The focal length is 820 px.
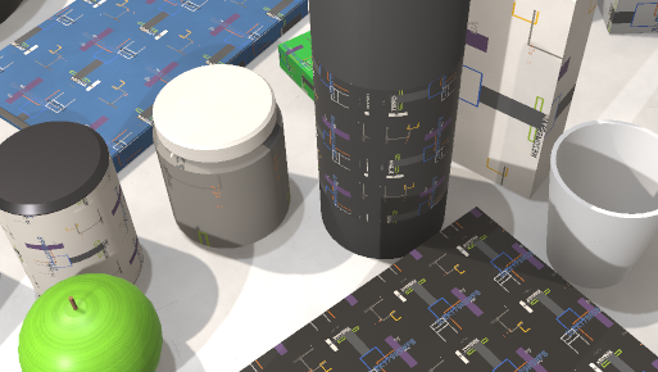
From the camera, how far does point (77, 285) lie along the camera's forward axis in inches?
18.31

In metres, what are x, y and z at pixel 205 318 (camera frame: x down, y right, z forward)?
(0.086, -0.080, 0.533)

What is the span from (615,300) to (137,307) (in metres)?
0.299

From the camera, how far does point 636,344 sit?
0.479 meters

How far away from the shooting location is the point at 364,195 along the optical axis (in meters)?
0.512

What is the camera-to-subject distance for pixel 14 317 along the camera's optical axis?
21.17 inches

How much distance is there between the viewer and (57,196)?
0.459 metres

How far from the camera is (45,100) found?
646 mm

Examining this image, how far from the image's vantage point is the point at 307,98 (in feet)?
2.182

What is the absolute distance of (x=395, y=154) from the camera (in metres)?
0.480

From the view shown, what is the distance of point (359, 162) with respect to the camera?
490 millimetres

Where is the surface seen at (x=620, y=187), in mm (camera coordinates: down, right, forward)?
(1, 190, 541)

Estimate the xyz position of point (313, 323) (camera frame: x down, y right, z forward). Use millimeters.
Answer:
(82, -9, 493)
